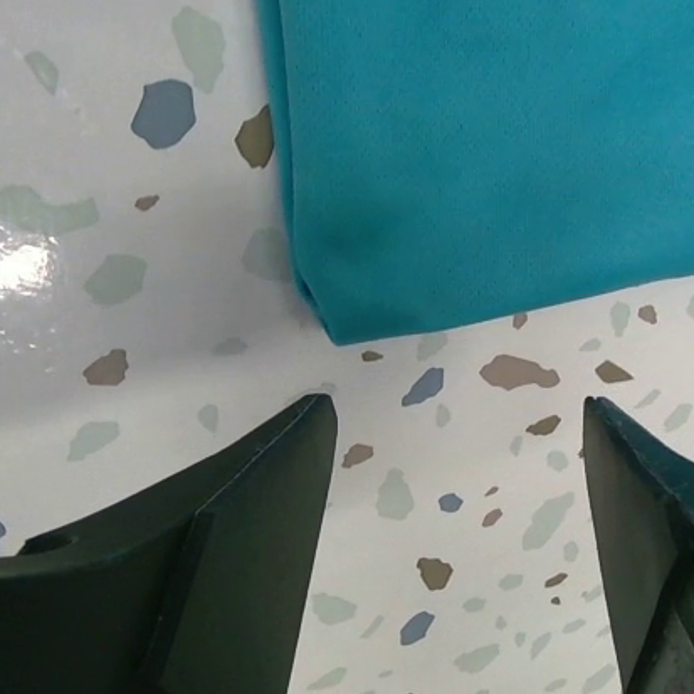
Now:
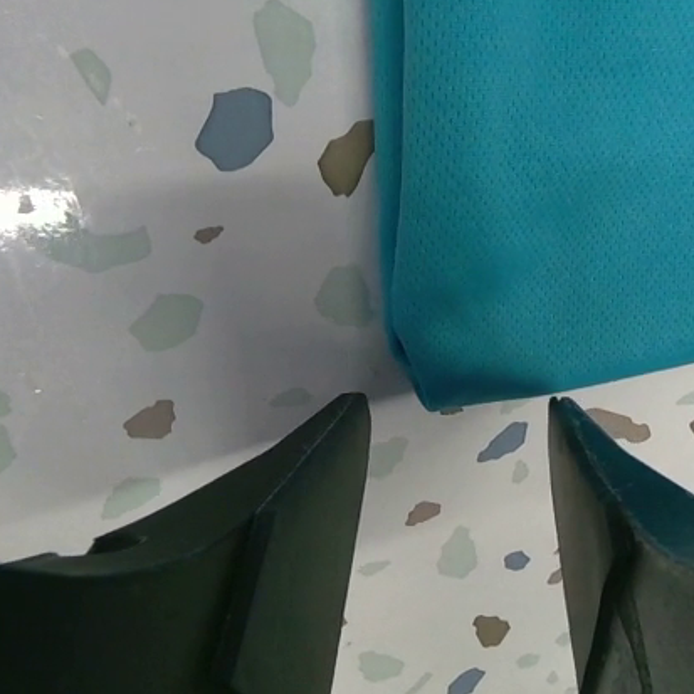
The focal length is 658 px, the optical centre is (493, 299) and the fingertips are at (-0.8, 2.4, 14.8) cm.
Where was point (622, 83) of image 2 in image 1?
[471, 57]
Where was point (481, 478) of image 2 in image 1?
[407, 421]
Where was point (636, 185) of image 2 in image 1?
[494, 144]
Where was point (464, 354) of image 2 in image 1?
[363, 298]
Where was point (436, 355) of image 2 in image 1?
[340, 299]
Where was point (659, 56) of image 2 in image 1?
[500, 34]
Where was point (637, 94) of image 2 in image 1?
[485, 67]
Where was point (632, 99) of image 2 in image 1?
[481, 71]
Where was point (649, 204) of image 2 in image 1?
[508, 160]
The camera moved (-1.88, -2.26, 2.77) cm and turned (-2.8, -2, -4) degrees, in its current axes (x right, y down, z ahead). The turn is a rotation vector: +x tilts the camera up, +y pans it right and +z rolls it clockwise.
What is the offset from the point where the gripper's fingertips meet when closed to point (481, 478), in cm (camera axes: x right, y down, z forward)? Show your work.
Match in image 1: (407, 421)
Lens distortion: small
Corrected for the turn = (407, 421) rotated by (2.8, 2, 4) degrees = (424, 382)
Disparity in y = 382 - 478 = -96 px
Pixels from centre = 382 - 299 = 83 px
Depth = (focal length * move down - pixels from centre * move ahead) / disparity = (658 * (-2.26) - 83 * 2.77) / (-96) = (-1487.08 - 229.91) / (-96) = -1716.99 / (-96) = 17.9 cm
Right of the camera = (x - centre x) * depth / focal length = (481 - 493) * 17.9 / 658 = -0.3 cm
Down from the camera = (y - centre y) * depth / focal length = (478 - 299) * 17.9 / 658 = 4.9 cm
From the fingertips = (right, down, depth) - fingertips = (-0.3, 4.9, 17.9) - (-0.8, 2.4, 14.8) = (0.5, 2.5, 3.1) cm
If I closed now, would that point be between the fingertips? no
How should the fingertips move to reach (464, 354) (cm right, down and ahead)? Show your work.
Match in image 1: (363, 298)
Lens distortion: small
Corrected for the turn = (363, 298) rotated by (2.8, 2, 4) degrees = (388, 258)
Disparity in y = 258 - 354 = -96 px
Pixels from centre = 258 - 299 = -41 px
Depth = (focal length * move down - pixels from centre * move ahead) / disparity = (658 * (-2.26) - (-41) * 2.77) / (-96) = (-1487.08 - (-113.57)) / (-96) = -1373.51 / (-96) = 14.3 cm
Right of the camera = (x - centre x) * depth / focal length = (464 - 493) * 14.3 / 658 = -0.6 cm
Down from the camera = (y - centre y) * depth / focal length = (354 - 299) * 14.3 / 658 = 1.2 cm
From the fingertips = (right, down, depth) - fingertips = (-0.6, 1.2, 14.3) - (-0.8, 2.4, 14.8) = (0.2, -1.2, -0.5) cm
If I closed now, would that point be between the fingertips? maybe
